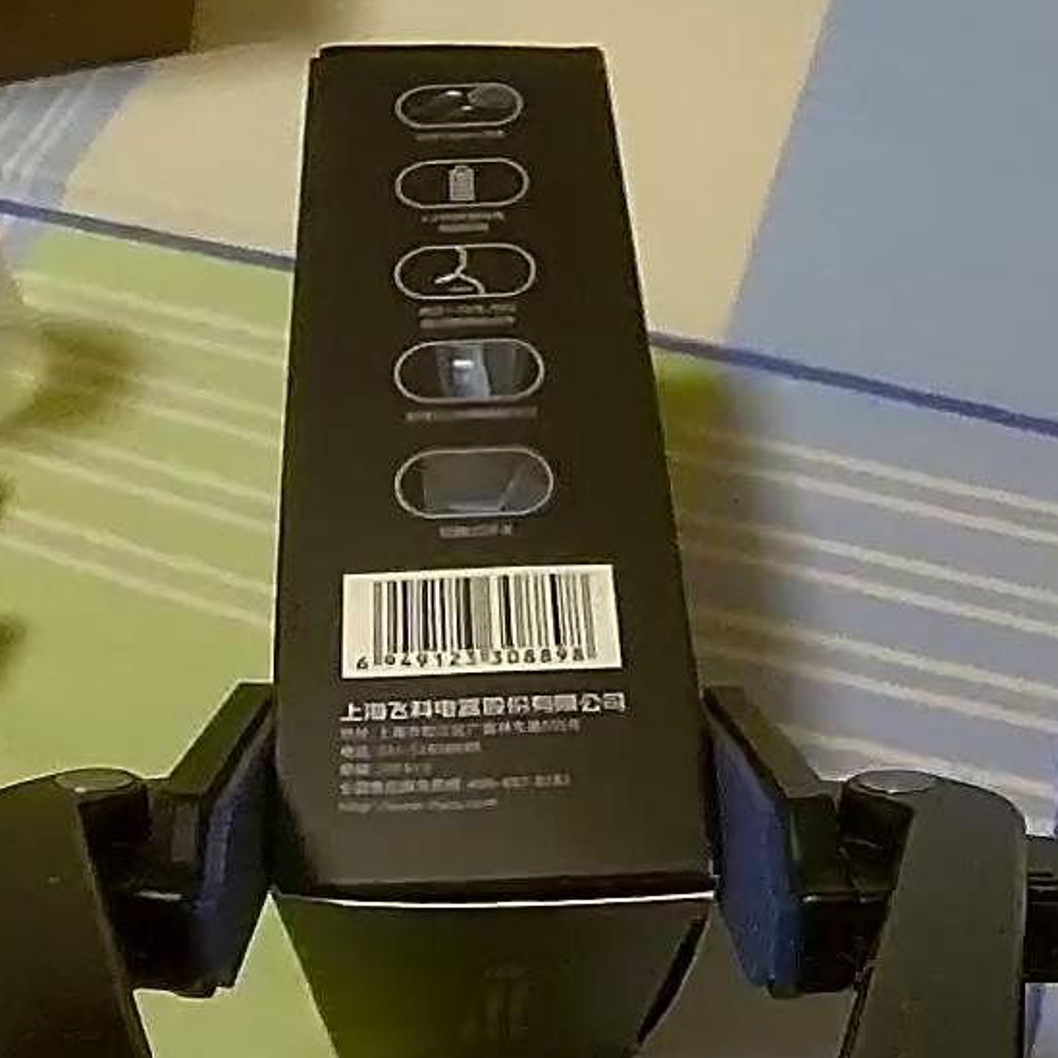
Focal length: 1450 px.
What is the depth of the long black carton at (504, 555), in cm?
13.5
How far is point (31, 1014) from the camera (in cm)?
6.7
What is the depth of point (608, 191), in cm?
16.7
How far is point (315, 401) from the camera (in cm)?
14.7
